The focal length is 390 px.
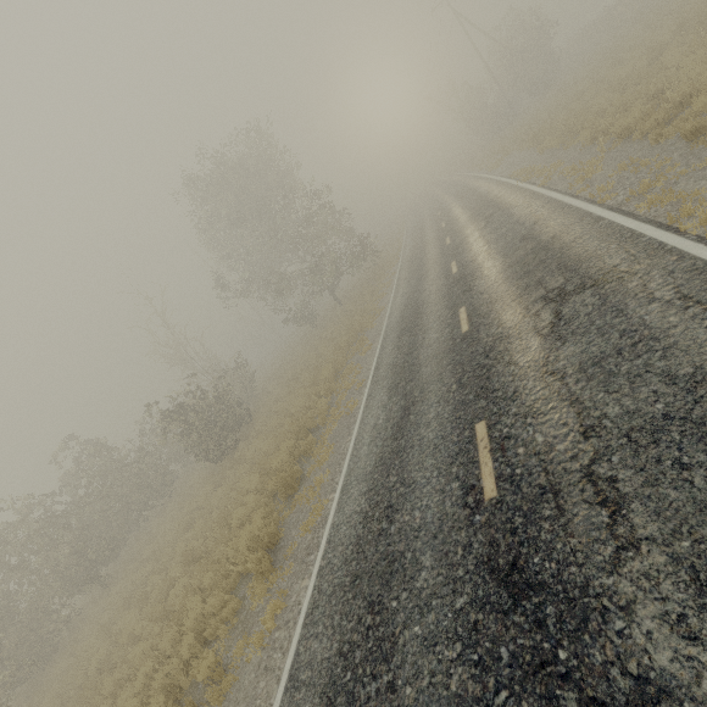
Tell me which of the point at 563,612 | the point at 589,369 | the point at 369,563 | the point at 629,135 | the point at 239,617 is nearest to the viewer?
the point at 563,612

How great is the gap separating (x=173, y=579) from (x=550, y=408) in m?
12.9

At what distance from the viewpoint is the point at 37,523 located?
18183 mm

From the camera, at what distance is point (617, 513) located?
346 centimetres

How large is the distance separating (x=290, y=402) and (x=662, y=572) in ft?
51.3

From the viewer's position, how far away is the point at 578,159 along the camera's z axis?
13376 mm

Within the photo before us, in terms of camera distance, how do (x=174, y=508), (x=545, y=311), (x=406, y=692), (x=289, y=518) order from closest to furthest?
(x=406, y=692) → (x=545, y=311) → (x=289, y=518) → (x=174, y=508)

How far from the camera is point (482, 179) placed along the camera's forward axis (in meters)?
25.1

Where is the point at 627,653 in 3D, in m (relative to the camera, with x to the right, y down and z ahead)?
(1.94, 2.13, 2.69)

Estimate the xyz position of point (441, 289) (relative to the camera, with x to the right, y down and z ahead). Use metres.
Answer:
(2.97, -2.13, 13.13)

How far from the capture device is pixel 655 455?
361 centimetres

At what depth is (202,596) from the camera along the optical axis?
9488mm

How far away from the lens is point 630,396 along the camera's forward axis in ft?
14.1

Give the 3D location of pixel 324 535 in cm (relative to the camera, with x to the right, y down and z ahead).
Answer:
(-54, 345, 728)

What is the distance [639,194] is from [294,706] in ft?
35.5

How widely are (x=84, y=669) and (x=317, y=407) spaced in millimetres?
10736

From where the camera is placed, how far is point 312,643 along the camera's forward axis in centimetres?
531

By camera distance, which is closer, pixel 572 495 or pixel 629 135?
pixel 572 495

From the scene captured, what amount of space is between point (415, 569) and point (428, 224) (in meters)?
26.4

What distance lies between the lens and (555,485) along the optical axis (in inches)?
164

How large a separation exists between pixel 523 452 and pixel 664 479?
159cm

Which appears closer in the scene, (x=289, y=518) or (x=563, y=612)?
(x=563, y=612)

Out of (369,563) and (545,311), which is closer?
(369,563)
